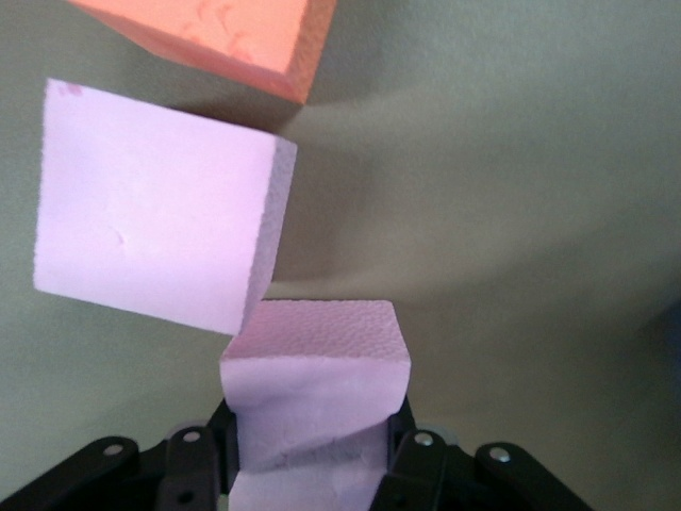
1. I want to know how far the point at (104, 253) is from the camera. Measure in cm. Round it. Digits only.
12
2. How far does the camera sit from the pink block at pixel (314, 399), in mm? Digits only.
127
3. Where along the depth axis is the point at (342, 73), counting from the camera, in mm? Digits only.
162
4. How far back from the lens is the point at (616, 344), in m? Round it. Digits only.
0.19
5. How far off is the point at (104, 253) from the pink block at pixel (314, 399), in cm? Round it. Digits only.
8
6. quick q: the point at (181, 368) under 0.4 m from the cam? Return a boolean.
true
